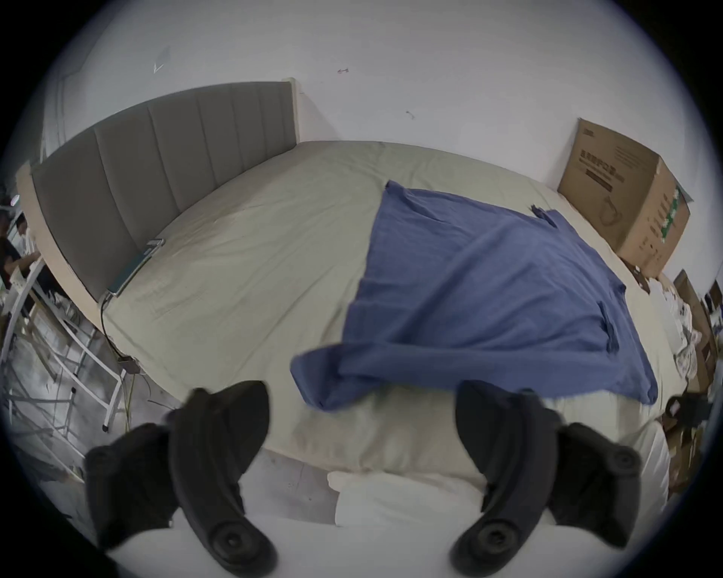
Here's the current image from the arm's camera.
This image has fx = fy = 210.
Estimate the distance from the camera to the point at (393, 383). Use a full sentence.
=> The range from the camera to the point at (393, 383) is 0.178 meters.
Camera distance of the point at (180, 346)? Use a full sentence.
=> The point at (180, 346) appears at a camera distance of 0.185 meters.
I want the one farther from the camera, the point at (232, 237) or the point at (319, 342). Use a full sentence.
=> From the camera's viewpoint, the farther of the point at (232, 237) and the point at (319, 342) is the point at (232, 237).
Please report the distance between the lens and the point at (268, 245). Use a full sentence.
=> From the viewpoint of this photo, the point at (268, 245) is 0.310 meters away.
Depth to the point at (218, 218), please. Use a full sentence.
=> The camera sees the point at (218, 218) at a depth of 0.383 meters.
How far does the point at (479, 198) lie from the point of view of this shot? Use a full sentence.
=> The distance from the camera to the point at (479, 198) is 0.471 meters.
